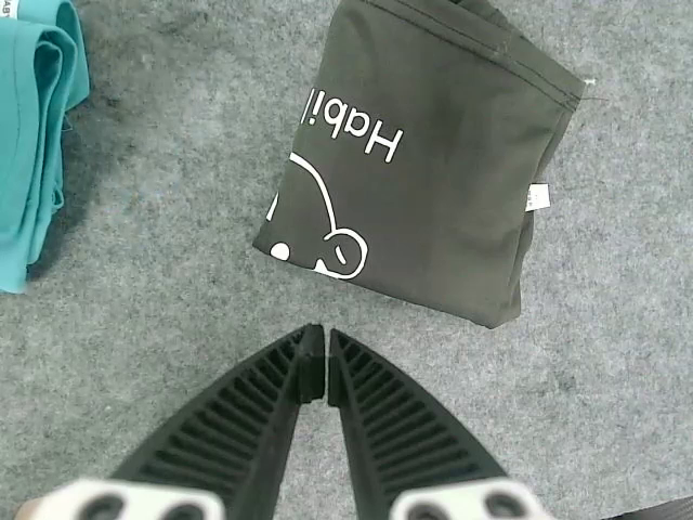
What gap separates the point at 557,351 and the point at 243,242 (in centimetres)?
21.4

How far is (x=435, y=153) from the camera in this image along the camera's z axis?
0.911 ft

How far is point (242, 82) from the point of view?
26.8 centimetres

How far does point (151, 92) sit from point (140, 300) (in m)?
0.111

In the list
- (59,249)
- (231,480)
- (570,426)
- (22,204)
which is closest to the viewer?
(231,480)

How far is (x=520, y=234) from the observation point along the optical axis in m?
0.287

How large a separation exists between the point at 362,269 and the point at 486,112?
11.3 cm

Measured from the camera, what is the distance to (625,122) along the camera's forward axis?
0.322m

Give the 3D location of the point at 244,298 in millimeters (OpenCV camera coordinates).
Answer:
(-64, 21, 276)

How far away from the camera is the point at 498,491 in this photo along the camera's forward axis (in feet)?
0.247

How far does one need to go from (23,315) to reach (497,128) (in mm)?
274

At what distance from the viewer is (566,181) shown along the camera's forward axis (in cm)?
31.7

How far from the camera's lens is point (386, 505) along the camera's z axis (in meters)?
0.078

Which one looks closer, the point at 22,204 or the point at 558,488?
the point at 22,204

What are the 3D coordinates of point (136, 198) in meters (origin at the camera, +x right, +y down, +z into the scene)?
(-0.117, -0.033, 0.261)

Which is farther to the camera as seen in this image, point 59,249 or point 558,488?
point 558,488

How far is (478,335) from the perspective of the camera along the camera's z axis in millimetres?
311

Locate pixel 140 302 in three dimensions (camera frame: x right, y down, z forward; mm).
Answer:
(-117, 23, 265)

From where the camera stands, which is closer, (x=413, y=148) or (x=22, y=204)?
(x=22, y=204)

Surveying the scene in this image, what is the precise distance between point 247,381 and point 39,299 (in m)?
0.203

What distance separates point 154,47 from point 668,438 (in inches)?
16.37

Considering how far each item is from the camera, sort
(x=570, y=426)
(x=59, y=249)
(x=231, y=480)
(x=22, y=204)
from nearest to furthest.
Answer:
(x=231, y=480)
(x=22, y=204)
(x=59, y=249)
(x=570, y=426)

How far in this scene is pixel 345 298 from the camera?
0.289 m
